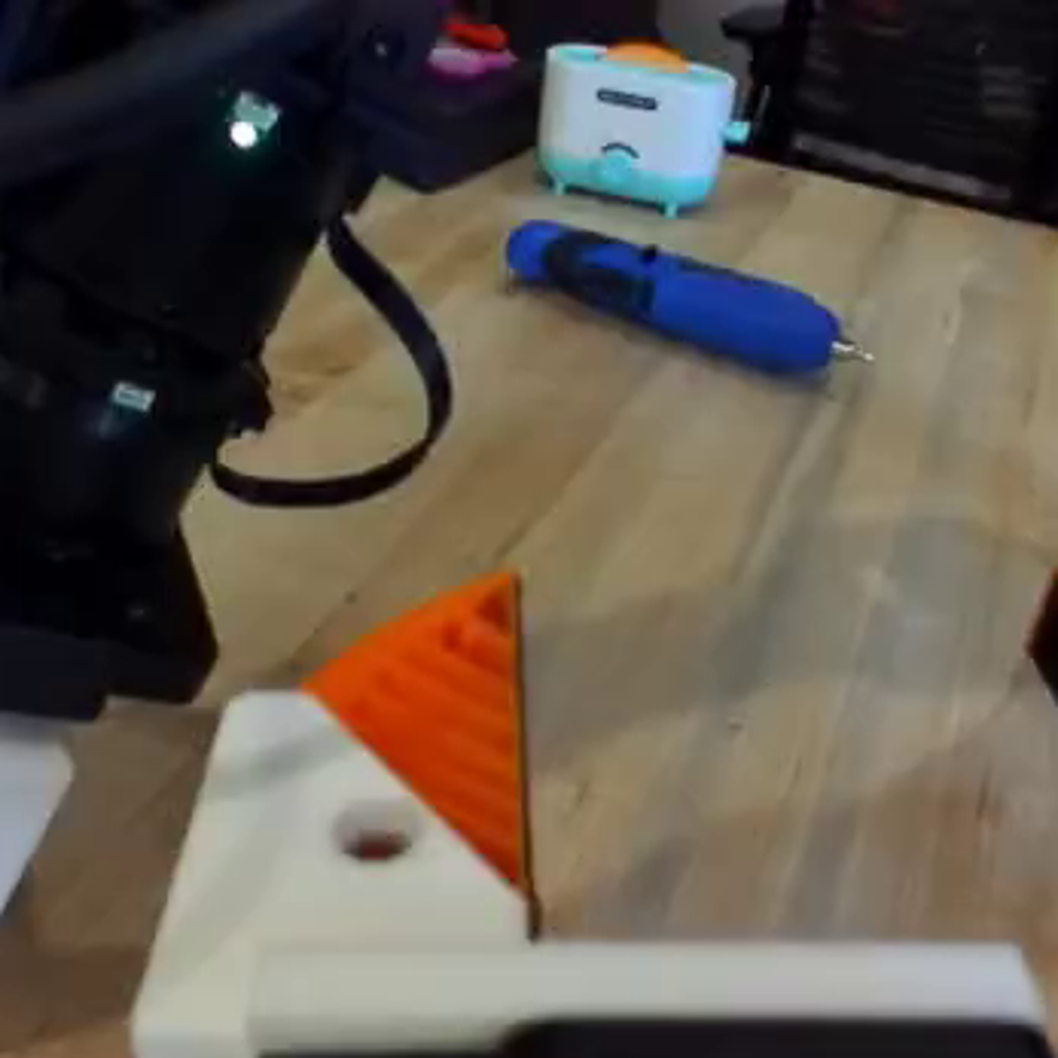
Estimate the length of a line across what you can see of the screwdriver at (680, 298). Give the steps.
Physical span ≈ 4.5 cm
Edge pixels: (667, 338), (693, 260)
Span in pixels = √((693 − 667)² + (338 − 260)²) = 82 px
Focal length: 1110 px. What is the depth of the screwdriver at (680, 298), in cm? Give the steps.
Depth = focal length × physical span ÷ span in pixels = 1110 × 4.5 ÷ 82 = 60.9 cm
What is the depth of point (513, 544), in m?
0.473
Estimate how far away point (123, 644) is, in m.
0.210
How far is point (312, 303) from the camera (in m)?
0.634
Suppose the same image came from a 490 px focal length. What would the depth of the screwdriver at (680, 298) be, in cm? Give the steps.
Depth = focal length × physical span ÷ span in pixels = 490 × 4.5 ÷ 82 = 26.9 cm
